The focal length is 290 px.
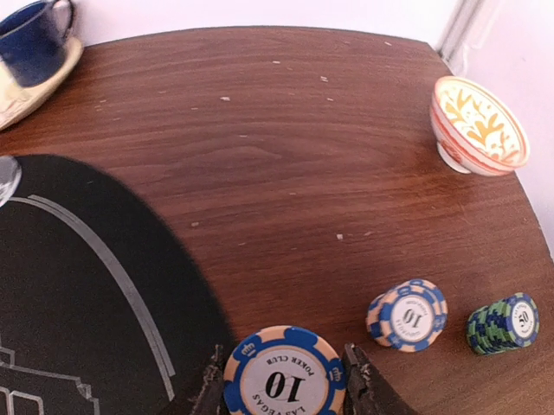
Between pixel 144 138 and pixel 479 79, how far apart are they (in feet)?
1.606

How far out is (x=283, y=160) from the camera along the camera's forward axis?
24.3 centimetres

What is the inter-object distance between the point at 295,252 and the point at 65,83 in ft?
1.119

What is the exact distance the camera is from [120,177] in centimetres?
21.9

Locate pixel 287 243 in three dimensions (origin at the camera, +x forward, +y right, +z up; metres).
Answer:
(0.208, 0.005, -0.027)

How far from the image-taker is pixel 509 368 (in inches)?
6.62

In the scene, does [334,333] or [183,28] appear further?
[183,28]

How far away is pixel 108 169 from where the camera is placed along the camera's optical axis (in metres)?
0.222

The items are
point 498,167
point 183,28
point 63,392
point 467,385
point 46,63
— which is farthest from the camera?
point 183,28

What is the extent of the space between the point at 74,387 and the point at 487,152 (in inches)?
16.49

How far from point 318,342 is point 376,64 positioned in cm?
35.5

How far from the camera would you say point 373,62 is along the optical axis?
33.7 cm

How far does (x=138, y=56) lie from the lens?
0.304 metres

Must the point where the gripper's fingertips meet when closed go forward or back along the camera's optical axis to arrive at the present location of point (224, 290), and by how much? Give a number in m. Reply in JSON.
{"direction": "forward", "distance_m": 0.095}

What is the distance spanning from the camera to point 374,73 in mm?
325

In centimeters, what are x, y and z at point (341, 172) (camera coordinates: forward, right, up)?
(24.3, 5.1, 2.8)

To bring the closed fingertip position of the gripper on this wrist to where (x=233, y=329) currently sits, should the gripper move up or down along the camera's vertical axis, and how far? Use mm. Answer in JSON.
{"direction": "down", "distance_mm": 25}

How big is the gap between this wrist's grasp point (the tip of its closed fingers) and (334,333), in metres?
0.099

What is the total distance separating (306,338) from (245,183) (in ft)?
0.514

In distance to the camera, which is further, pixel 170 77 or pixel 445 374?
pixel 170 77

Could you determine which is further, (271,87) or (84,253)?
(271,87)

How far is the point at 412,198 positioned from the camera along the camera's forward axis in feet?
0.784

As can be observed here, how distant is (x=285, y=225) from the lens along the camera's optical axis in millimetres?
215

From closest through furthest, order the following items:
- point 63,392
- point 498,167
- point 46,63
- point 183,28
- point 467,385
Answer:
point 63,392 < point 467,385 < point 498,167 < point 46,63 < point 183,28

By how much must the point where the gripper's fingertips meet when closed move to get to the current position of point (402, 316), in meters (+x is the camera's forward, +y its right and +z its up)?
(0.057, 0.067, -0.008)

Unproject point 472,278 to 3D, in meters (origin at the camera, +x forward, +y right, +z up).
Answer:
(0.207, 0.161, -0.062)

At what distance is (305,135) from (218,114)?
0.273ft
